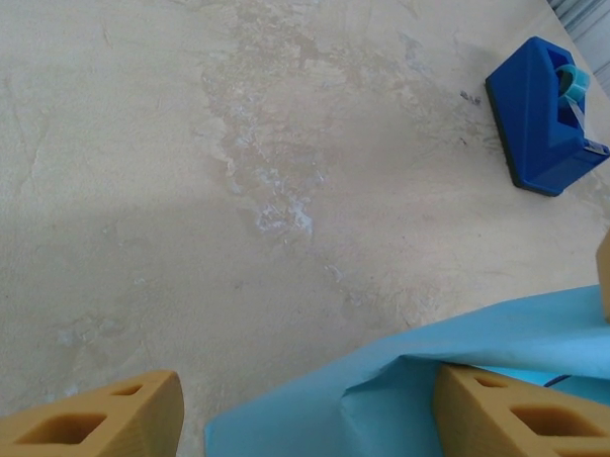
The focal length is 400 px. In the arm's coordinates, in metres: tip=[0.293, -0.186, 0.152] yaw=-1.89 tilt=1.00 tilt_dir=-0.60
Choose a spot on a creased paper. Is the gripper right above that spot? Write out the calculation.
Creased paper: pixel (386, 425)
Going straight down, the gripper lands at: (199, 417)
Error right in the image: about 0.020 m
Error up in the image: about -0.009 m
Image right, in the arm's axes = (cos(yaw), sin(yaw)) = (cos(-1.89), sin(-1.89)) = (-0.314, -0.949)
Image up, in the arm's axes = (-sin(yaw), cos(yaw)) = (0.949, -0.314)
Move = error right * image right + error up * image up = 0.020 * (-0.314, -0.949) + (-0.009) * (0.949, -0.314) = (-0.015, -0.016) m
Target = tip + move = (0.293, -0.186) + (-0.015, -0.016) = (0.278, -0.202) m
Distance to move = sqrt((-0.015)^2 + (-0.016)^2) = 0.022 m
Lined up (within 0.02 m)? 0.022 >= 0.02, so no
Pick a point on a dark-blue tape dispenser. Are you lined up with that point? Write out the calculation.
Dark-blue tape dispenser: pixel (543, 116)
Going straight down, the gripper lands at: (199, 417)
Error right in the image: about 0.287 m
Error up in the image: about 0.275 m
Image right, in the arm's axes = (cos(yaw), sin(yaw)) = (cos(-1.89), sin(-1.89)) = (-0.314, -0.949)
Image up, in the arm's axes = (-sin(yaw), cos(yaw)) = (0.949, -0.314)
Move = error right * image right + error up * image up = 0.287 * (-0.314, -0.949) + 0.275 * (0.949, -0.314) = (0.171, -0.359) m
Target = tip + move = (0.293, -0.186) + (0.171, -0.359) = (0.464, -0.545) m
Distance to move = sqrt(0.171^2 + (-0.359)^2) = 0.398 m
Lined up (within 0.02 m)? 0.398 >= 0.02, so no
